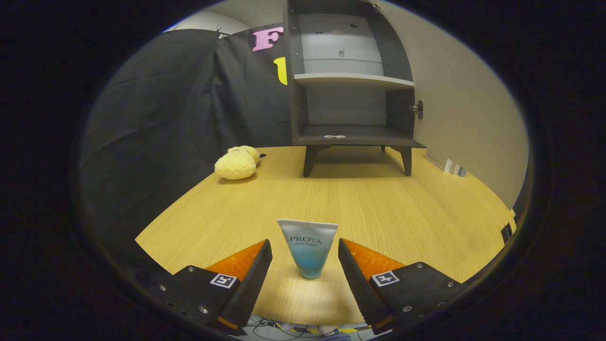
direct distance the wooden table located at (407, 213)–the yellow plush toy located at (236, 163) = 48.1 centimetres
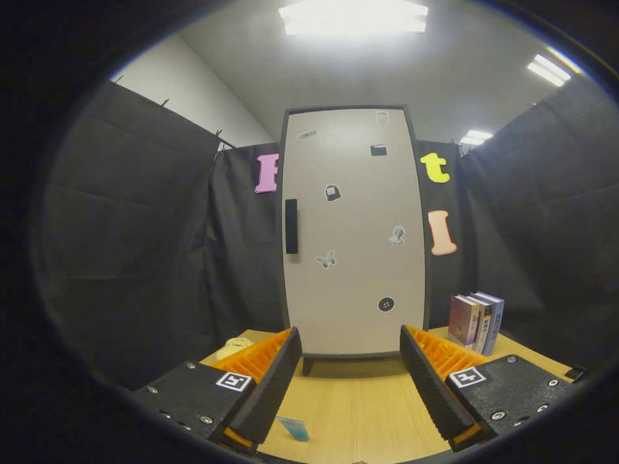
direct distance the surface at (251, 211)–the surface at (451, 96) = 269.4 centimetres
